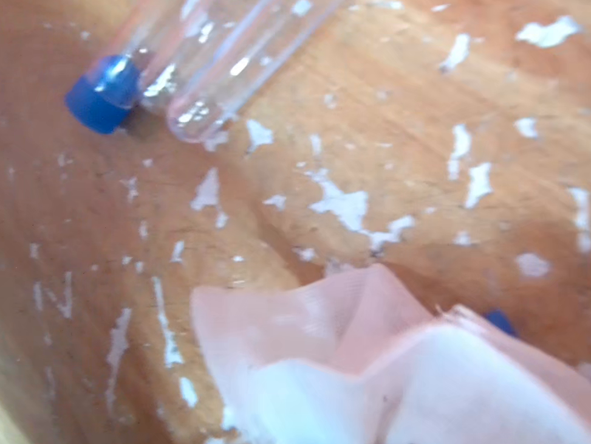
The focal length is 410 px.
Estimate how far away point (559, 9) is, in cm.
9.3
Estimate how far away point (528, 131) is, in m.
0.096
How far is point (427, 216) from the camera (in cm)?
10.5
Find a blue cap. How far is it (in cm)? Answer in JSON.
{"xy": [98, 99], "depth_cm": 12.5}
